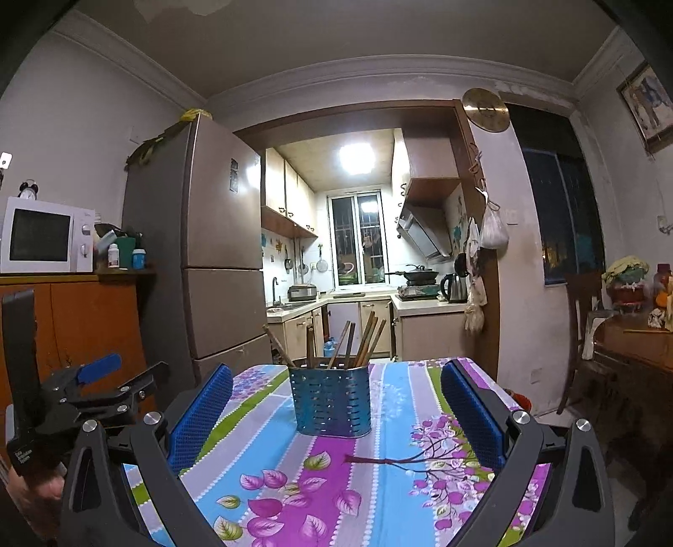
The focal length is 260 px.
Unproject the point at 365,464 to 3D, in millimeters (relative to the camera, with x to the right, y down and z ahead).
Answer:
(48, 276, 333)

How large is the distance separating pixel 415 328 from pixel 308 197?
2365mm

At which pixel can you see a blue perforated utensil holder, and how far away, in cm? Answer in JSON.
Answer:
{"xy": [330, 400], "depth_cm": 42.7}

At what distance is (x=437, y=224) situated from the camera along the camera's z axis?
2.175 metres

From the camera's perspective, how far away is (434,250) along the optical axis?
7.782ft

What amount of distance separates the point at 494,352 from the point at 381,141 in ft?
6.943

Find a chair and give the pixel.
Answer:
(581,320)

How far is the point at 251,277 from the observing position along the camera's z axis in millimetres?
1269

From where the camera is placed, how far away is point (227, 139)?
3.438 feet

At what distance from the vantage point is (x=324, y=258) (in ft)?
12.031

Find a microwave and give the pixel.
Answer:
(42, 236)

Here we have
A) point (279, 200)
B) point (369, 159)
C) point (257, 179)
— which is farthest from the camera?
point (369, 159)

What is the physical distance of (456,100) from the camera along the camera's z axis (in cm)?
124.2

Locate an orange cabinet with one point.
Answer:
(84, 320)

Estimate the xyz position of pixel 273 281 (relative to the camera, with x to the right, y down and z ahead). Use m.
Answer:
(-0.663, -0.057, 2.753)

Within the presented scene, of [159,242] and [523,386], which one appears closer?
[159,242]

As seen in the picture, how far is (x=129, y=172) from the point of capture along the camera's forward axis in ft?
3.321

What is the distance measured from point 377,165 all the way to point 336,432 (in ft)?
9.906

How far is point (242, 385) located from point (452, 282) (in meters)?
1.538

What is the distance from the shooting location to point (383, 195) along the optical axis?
139.65 inches

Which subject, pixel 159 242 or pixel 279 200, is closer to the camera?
pixel 159 242
